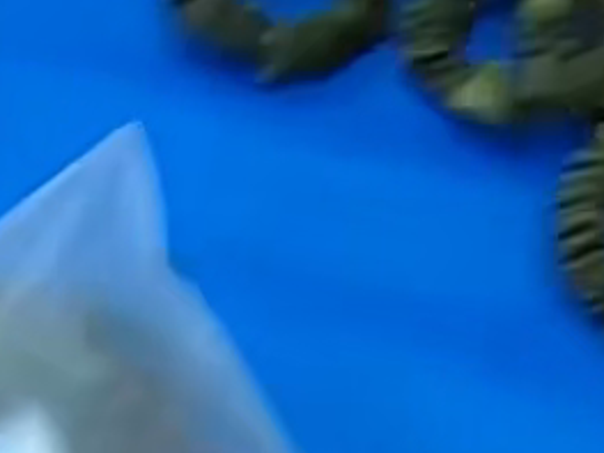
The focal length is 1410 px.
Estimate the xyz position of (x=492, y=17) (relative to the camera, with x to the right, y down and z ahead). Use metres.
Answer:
(0.051, -0.055, 0.369)

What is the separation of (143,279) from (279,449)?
1.89 inches

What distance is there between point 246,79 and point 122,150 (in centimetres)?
4.7

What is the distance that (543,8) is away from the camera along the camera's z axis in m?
0.363

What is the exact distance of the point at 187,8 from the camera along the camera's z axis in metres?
0.365

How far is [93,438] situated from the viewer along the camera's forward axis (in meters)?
0.279

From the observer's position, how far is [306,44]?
0.361 meters

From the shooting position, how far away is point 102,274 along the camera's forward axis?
30.5 cm

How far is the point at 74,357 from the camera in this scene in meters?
0.286

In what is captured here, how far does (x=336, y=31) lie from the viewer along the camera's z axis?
36.1 cm

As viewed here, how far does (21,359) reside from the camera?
0.939 feet

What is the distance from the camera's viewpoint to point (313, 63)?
1.192ft

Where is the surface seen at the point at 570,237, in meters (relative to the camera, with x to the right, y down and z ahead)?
(0.063, 0.003, 0.327)

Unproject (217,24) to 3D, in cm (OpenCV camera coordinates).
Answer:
(-2.2, -5.2, 36.5)
